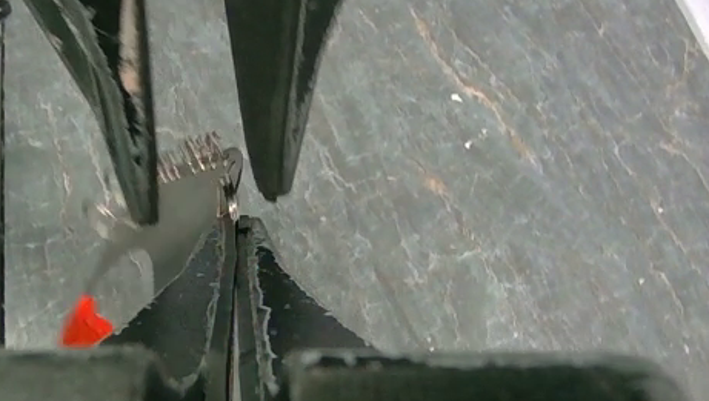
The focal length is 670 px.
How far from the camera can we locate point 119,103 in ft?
0.408

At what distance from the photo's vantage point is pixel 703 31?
2.544ft

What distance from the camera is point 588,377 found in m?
0.036

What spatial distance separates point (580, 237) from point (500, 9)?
0.785ft

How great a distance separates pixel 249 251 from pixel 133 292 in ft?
1.128

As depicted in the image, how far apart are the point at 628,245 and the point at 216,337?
1.904ft

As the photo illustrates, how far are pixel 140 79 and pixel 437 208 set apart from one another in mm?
443

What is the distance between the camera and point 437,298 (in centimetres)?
51.9

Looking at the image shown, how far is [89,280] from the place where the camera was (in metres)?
0.427

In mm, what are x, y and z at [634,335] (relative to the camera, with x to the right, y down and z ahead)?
(215, 105, 571)

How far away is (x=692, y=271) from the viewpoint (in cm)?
62.2

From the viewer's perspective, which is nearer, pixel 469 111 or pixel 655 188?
pixel 469 111

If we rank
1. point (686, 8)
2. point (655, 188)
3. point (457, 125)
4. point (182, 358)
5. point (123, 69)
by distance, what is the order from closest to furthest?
point (182, 358), point (123, 69), point (457, 125), point (655, 188), point (686, 8)

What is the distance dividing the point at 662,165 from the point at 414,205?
26.4 cm

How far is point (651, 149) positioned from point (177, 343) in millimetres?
661

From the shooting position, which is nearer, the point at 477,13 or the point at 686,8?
the point at 477,13

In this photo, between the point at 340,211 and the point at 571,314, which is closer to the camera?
the point at 340,211

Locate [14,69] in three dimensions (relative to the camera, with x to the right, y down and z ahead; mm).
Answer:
(-256, -98, 464)

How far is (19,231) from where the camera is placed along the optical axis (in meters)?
0.421

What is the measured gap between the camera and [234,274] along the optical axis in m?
0.107

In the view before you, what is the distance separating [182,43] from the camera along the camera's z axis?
0.528 meters

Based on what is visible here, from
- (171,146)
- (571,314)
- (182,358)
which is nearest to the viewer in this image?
(182,358)

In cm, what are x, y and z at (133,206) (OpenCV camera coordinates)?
(-5.0, 0.2, 14.4)
